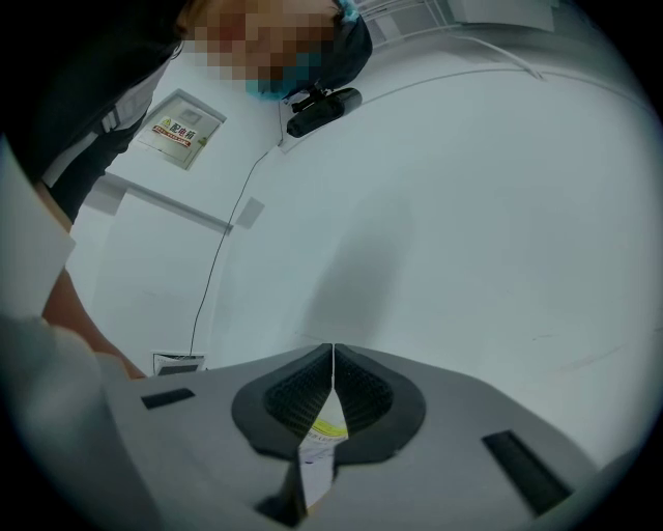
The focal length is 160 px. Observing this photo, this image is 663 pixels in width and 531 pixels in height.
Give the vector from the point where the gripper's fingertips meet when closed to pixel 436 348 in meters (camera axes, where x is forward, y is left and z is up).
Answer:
(0.163, -0.223, -0.124)

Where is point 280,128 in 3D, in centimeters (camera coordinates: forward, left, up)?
(113.6, 49.1, 126.0)

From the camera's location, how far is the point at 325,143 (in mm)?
723

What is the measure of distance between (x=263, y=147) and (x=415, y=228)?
1.307 m

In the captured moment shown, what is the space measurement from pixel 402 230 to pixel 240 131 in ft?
4.495

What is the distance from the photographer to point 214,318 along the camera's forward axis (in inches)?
32.84

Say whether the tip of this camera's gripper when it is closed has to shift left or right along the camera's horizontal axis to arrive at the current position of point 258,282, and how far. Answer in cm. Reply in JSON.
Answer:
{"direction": "left", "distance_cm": 34.9}

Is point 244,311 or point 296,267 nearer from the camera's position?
point 296,267

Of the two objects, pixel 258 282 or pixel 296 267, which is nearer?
pixel 296 267

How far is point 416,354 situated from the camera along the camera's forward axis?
0.945ft

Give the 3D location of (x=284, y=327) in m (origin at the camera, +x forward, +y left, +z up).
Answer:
(0.527, 0.176, -0.227)

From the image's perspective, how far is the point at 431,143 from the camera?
0.381 m

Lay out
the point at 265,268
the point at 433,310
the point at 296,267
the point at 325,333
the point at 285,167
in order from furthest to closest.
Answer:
the point at 285,167 → the point at 265,268 → the point at 296,267 → the point at 325,333 → the point at 433,310

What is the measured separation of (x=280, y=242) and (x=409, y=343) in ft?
2.033

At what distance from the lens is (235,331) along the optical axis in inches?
28.61

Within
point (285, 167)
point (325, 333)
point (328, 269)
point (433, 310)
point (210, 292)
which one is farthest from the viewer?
point (285, 167)

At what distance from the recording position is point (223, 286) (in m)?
0.853

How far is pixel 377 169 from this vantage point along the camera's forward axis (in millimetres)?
478

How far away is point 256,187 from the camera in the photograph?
90.3 cm

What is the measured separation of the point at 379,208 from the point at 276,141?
4.200 feet

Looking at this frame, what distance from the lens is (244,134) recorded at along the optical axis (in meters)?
0.899

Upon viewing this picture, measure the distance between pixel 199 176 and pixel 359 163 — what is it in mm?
927

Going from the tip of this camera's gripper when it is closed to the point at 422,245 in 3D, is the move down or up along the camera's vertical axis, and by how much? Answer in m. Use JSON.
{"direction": "up", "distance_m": 0.098}

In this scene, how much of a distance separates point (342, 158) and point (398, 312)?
64.0 cm

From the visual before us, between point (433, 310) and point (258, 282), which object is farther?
point (258, 282)

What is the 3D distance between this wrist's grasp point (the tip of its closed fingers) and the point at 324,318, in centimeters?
35.5

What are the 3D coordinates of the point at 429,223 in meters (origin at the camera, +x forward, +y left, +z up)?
(0.345, -0.237, 0.101)
